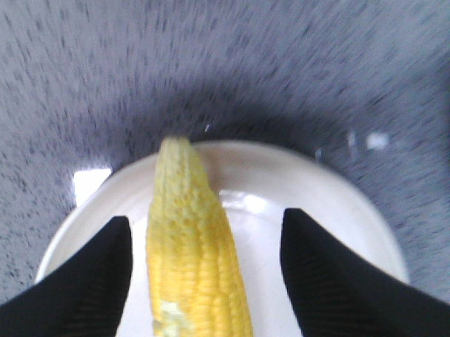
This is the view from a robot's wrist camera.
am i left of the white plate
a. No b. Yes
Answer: b.
